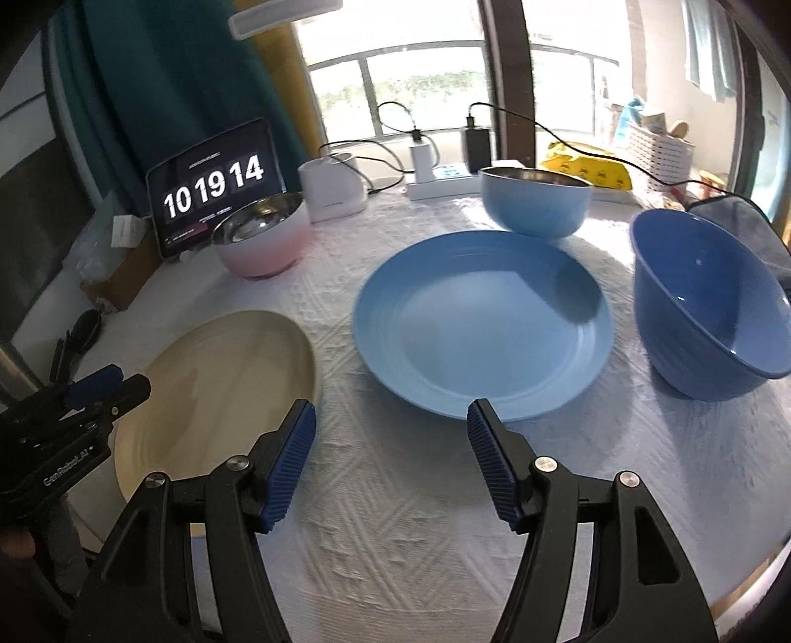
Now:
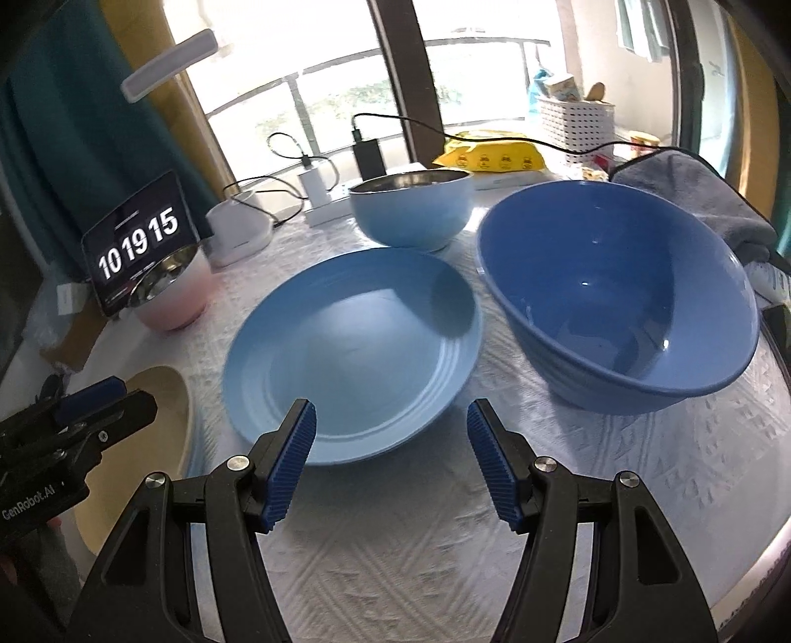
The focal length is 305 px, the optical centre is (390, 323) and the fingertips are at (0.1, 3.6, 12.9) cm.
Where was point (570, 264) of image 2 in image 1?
[673, 280]
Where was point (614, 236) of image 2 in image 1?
[703, 264]
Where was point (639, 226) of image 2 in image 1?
[722, 260]
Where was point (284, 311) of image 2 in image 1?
[408, 274]
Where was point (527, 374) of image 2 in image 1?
[635, 362]
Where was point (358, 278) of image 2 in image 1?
[483, 256]
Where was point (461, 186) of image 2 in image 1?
[584, 194]
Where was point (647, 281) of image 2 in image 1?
[720, 305]
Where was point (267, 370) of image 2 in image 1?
[395, 328]
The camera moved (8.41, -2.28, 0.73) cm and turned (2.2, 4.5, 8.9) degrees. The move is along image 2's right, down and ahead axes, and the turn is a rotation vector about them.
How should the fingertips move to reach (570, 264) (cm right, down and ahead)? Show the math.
In image 1: (673, 280)
Lens distortion: too large to triangulate
Estimated depth ≈ 18.6 cm
Right of the camera ≈ 12.7 cm
Down from the camera ≈ -4.2 cm
Offset = (right, down, depth) - fingertips = (12.7, -4.2, 18.6) - (0.1, 3.6, 12.9) = (12.6, -7.8, 5.7) cm
If I closed now, would that point be between the fingertips? no
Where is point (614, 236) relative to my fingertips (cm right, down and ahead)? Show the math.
In image 1: (703, 264)
Lens distortion: too large to triangulate
Estimated depth ≈ 16.7 cm
Right of the camera ≈ 15.8 cm
Down from the camera ≈ -6.2 cm
Offset = (right, down, depth) - fingertips = (15.8, -6.2, 16.7) - (0.1, 3.6, 12.9) = (15.7, -9.8, 3.8) cm
If I closed now, would that point be between the fingertips? no
